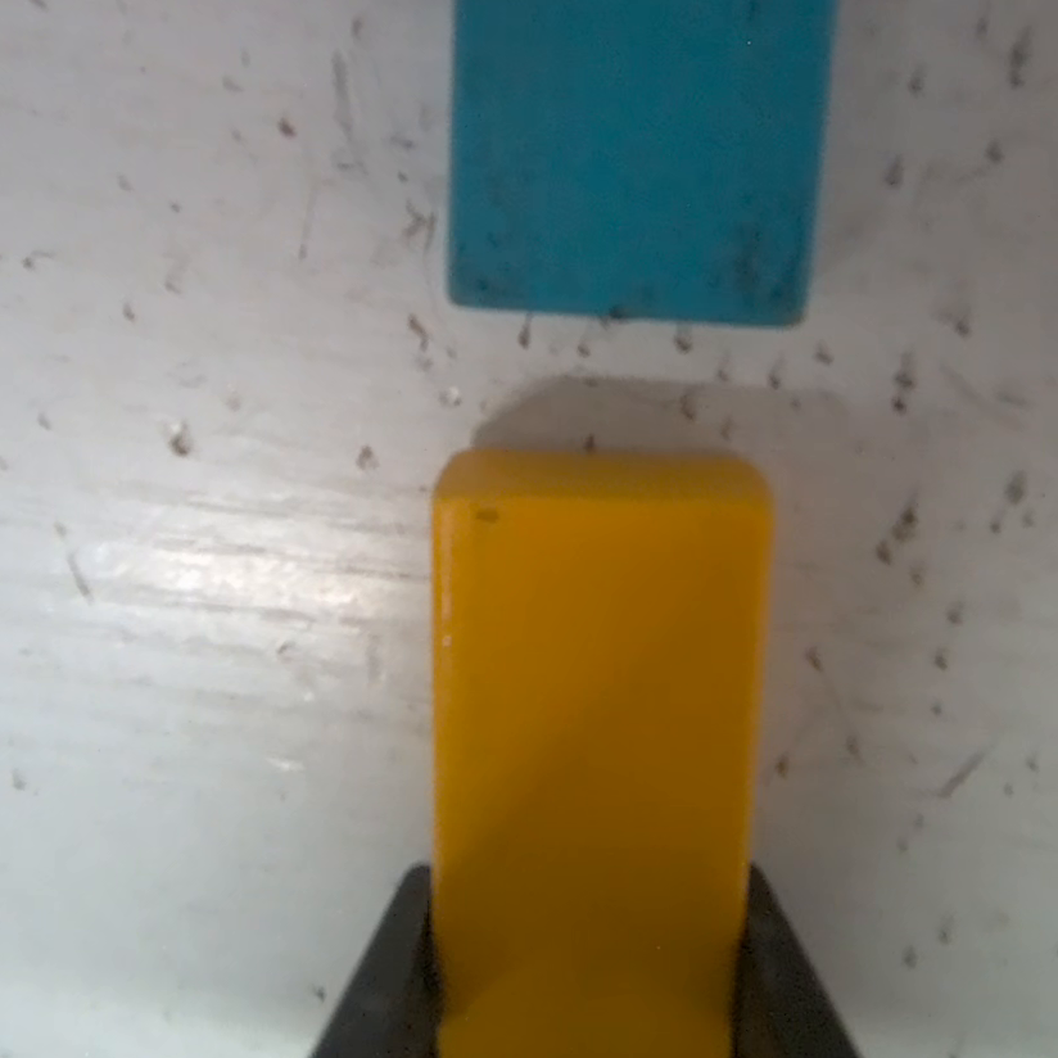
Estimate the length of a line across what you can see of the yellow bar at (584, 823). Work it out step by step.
True size ≈ 2.8 cm
Edge pixels: (433, 823), (750, 824)
Apparent size = √((750 − 433)² + (824 − 823)²) = 317 px
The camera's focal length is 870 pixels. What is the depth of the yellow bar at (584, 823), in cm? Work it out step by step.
Depth = focal length × true size / apparent size = 870 × 2.8 / 317 = 7.7 cm
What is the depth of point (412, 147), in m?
0.083
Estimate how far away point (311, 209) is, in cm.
8.4
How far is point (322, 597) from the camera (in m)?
0.092
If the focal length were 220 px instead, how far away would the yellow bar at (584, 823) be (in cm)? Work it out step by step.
Depth = focal length × true size / apparent size = 220 × 2.8 / 317 = 1.9 cm
